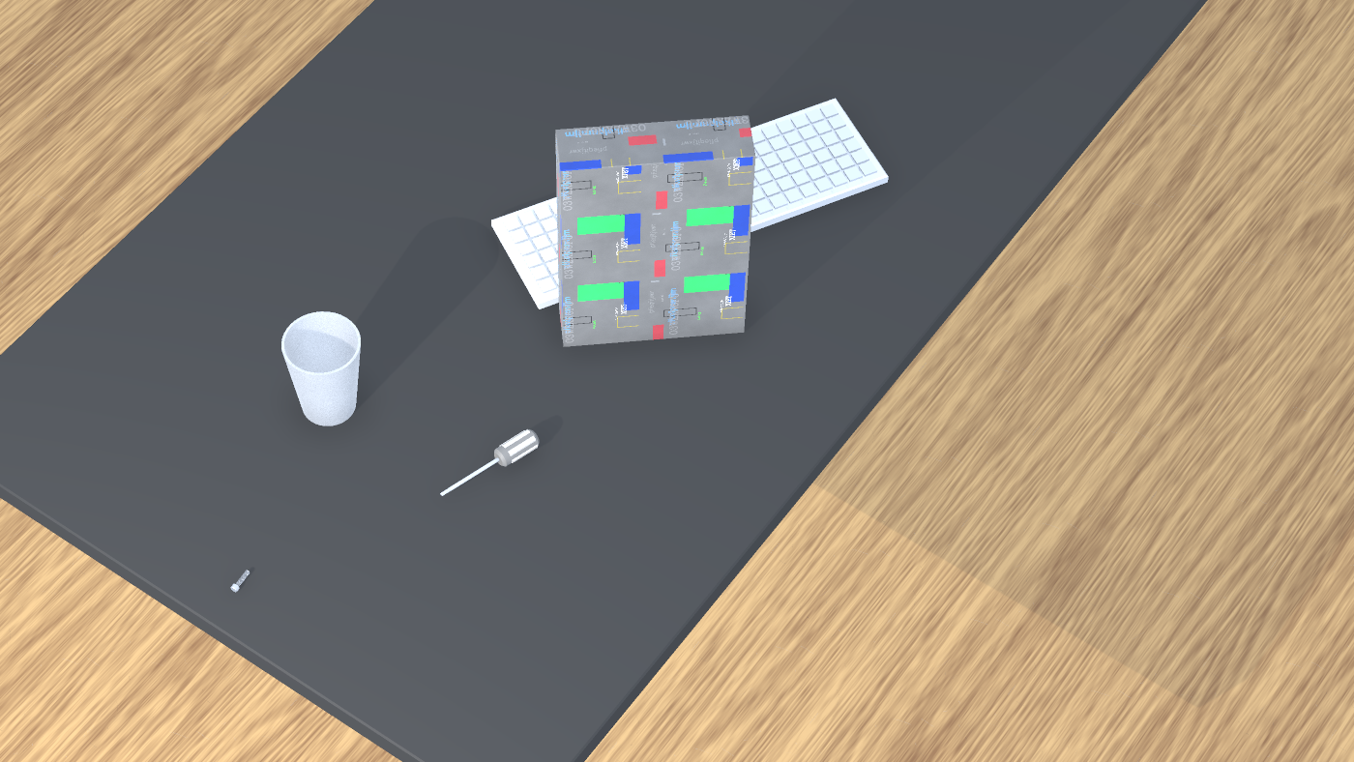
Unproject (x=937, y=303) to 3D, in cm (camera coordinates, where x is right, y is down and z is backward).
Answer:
(28.8, -8.6, -321.7)

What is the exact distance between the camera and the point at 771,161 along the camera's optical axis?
3.310 meters

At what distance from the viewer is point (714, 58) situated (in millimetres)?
3422

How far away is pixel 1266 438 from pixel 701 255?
122.1 centimetres

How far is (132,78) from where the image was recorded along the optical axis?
4.323m

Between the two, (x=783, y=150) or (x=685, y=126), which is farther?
(x=783, y=150)

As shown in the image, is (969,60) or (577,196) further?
(969,60)

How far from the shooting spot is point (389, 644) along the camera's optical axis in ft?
9.671

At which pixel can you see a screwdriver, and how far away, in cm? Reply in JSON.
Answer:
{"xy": [506, 454], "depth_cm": 306.2}

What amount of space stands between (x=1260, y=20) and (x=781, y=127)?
1.366m

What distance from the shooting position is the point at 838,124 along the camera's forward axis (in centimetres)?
334.4

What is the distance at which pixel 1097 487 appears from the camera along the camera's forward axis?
3.931 m

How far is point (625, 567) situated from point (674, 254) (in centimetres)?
33.3

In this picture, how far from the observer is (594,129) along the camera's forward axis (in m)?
2.962

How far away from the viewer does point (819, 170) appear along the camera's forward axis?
3.303 m

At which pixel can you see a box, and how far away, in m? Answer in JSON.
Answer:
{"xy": [654, 229], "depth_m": 3.023}

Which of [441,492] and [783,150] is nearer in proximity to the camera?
[441,492]

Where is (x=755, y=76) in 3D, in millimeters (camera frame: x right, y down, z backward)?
(92, -355, -3407)

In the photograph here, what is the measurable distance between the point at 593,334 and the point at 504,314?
108 millimetres
